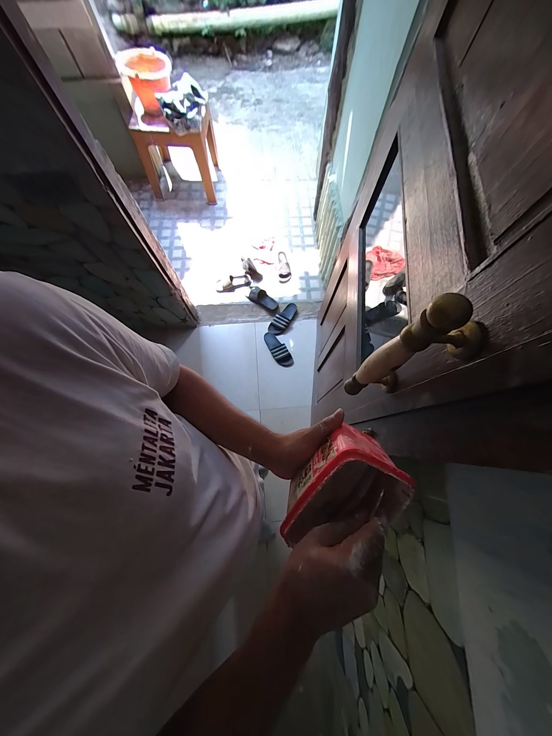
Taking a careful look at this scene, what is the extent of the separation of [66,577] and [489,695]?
1.860ft

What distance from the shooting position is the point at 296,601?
0.214m

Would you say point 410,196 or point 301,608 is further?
point 410,196

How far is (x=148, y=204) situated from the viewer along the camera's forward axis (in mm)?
1853

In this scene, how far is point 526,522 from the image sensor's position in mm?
295

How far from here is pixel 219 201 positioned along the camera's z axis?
6.059 feet

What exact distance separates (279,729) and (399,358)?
163.4cm

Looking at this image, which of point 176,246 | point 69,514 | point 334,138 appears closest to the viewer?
point 69,514

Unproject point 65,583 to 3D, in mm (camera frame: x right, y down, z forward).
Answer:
(-121, 124, 135)

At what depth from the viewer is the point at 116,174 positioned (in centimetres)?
76.5

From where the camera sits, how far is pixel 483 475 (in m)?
0.354

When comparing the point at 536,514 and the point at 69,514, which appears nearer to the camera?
the point at 69,514

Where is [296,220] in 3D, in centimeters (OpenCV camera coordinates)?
(15.9, -116.4, 185.6)

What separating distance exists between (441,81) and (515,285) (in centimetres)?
43.0

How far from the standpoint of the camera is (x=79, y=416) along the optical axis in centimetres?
16.6

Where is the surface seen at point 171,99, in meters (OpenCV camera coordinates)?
(-0.589, -1.515, 1.324)

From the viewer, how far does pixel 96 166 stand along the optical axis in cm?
66.0

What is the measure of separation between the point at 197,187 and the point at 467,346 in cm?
224.8

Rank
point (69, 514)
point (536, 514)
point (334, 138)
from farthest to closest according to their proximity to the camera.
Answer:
point (334, 138) → point (536, 514) → point (69, 514)

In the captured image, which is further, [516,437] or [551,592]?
[551,592]

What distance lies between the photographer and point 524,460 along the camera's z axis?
7.68 inches

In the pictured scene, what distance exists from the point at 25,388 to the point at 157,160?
2341 millimetres

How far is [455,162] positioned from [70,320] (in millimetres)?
497
